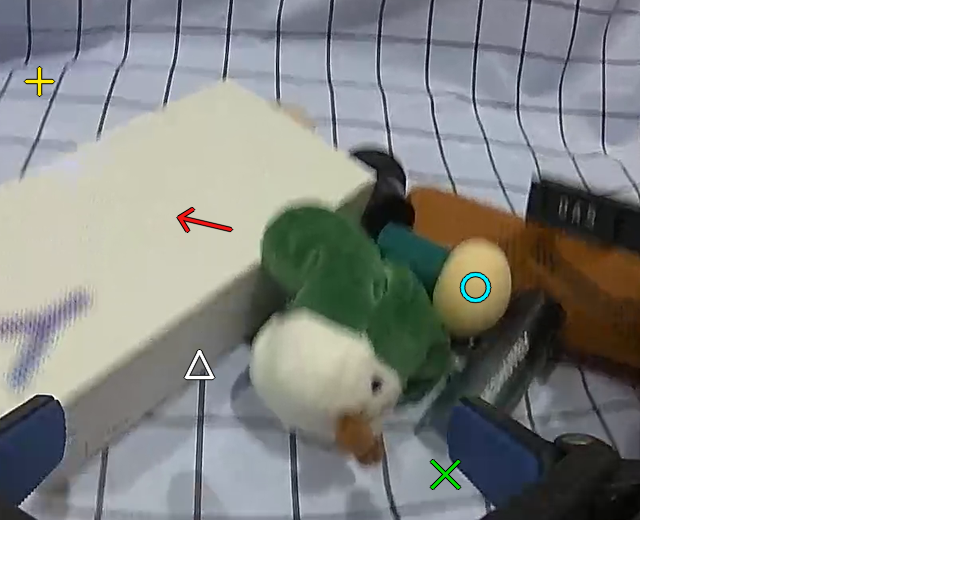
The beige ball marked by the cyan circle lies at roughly 23 centimeters from the camera.
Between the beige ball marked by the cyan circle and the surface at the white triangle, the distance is 11 centimeters.
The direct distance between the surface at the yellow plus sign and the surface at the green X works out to 32 centimeters.
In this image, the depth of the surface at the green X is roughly 21 centimeters.
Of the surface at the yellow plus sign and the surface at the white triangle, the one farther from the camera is the surface at the yellow plus sign.
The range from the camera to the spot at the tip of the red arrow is 21 centimeters.
